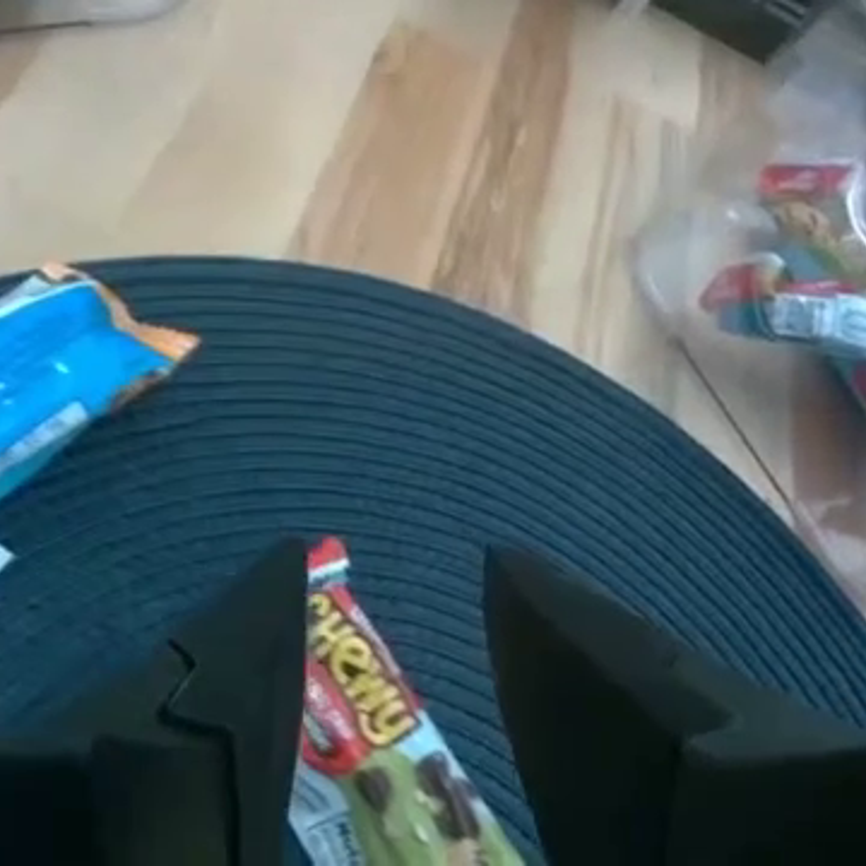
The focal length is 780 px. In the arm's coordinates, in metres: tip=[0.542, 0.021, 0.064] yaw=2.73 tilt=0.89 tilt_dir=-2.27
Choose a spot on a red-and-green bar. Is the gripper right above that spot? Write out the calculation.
Red-and-green bar: pixel (366, 708)
Where the gripper would land: (263, 673)
Error right in the picture ≈ 0.017 m
Error up in the picture ≈ -0.009 m
Picture right, in the arm's axes = (cos(yaw), sin(yaw)) = (cos(2.73), sin(2.73)) = (-0.916, 0.400)
Picture up, in the arm's axes = (-sin(yaw), cos(yaw)) = (-0.400, -0.916)
Move = error right × picture right + error up × picture up = 0.017 × (-0.916, 0.400) + (-0.009) × (-0.400, -0.916) = (-0.012, 0.015) m
Goal = tip + move = (0.542, 0.021) + (-0.012, 0.015) = (0.530, 0.036) m
Length of the move = √((-0.012)² + 0.015²) = 0.019 m
Lined up (within 0.02 m)? 0.019 < 0.02, so yes
